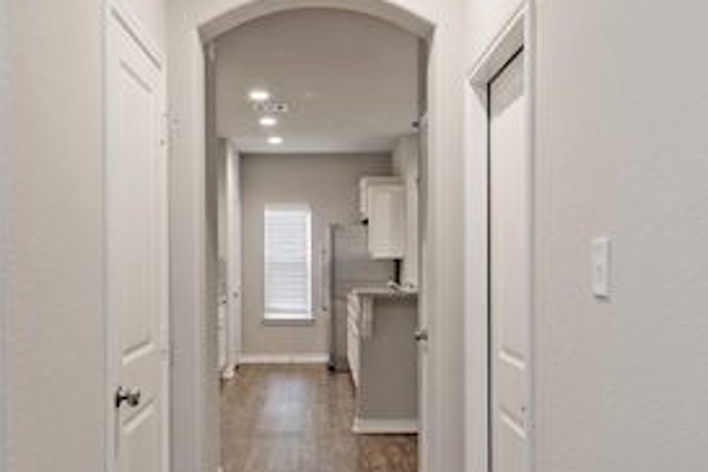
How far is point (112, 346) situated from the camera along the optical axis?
2.24 meters

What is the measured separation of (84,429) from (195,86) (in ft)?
5.18

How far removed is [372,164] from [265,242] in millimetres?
1633

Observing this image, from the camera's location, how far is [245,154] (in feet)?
34.6

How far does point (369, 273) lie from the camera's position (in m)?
9.27

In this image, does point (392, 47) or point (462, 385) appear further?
point (392, 47)

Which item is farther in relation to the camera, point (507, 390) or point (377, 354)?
point (377, 354)

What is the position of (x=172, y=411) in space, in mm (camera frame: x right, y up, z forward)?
(-675, -651, 3098)

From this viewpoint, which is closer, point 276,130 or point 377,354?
point 377,354

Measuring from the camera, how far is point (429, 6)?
321 cm

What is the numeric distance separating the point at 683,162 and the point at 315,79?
518 centimetres

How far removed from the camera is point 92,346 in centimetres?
206

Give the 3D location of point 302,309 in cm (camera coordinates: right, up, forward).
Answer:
(-66, -94, 1066)

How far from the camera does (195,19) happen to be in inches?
124

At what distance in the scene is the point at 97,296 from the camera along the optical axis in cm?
212

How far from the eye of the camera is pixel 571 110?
1.88 m

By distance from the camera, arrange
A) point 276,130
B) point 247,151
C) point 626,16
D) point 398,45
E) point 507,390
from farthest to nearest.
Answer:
1. point 247,151
2. point 276,130
3. point 398,45
4. point 507,390
5. point 626,16

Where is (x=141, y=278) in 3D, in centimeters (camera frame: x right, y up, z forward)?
(-67, -14, 263)

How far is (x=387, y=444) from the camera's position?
228 inches

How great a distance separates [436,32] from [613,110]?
167cm

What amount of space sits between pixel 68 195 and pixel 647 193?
4.00 ft

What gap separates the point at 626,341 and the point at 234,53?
14.7ft

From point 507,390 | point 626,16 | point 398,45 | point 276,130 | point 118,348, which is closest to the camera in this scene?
point 626,16
